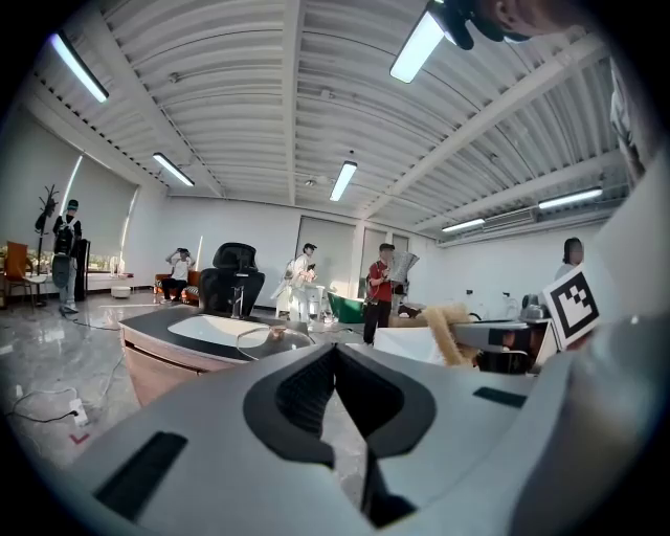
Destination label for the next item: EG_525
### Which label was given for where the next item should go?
The next item should go to EG_525.

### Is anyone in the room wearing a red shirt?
Yes, a person standing near the middle of the room is wearing a red shirt.

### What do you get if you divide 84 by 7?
Dividing 84 by 7 gives 12.

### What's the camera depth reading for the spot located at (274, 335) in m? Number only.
0.55

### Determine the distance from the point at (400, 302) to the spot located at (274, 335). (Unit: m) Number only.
3.88

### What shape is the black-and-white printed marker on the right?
Square

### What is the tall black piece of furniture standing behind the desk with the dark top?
An office chair

